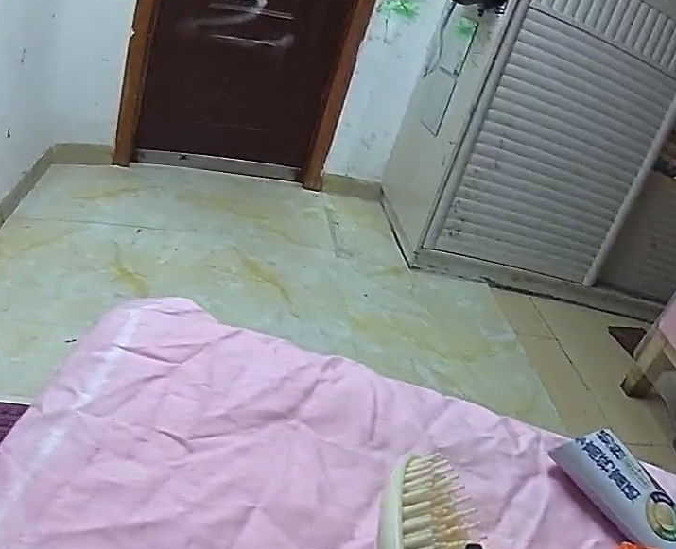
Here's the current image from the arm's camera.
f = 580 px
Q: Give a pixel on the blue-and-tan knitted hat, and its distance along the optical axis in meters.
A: not in the image
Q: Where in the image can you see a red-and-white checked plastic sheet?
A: not in view
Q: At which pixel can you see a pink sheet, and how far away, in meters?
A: 164,502, 0.19 meters
